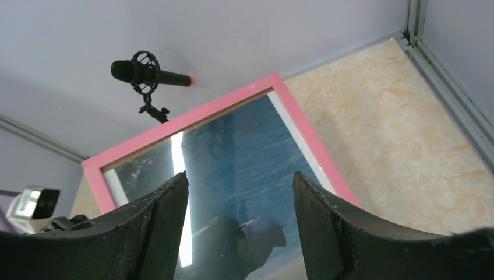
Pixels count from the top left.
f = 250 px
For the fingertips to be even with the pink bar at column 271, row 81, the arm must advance twenty-six centimetres.
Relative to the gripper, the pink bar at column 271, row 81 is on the right.
